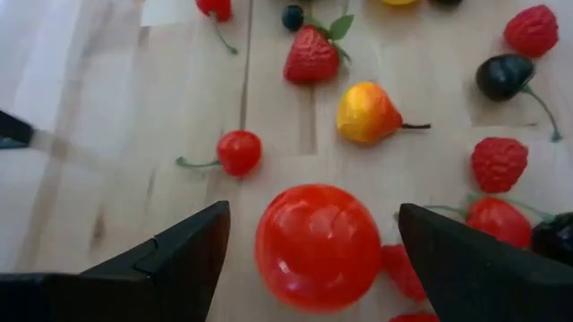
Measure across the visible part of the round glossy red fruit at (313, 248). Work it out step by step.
Real size ≈ 5.2 cm
Opposite edges: (254, 248), (380, 248)
Size in the image = 380 − 254 = 126 px
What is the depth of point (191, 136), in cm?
17.9
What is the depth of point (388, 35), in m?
0.19
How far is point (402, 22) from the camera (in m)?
0.19
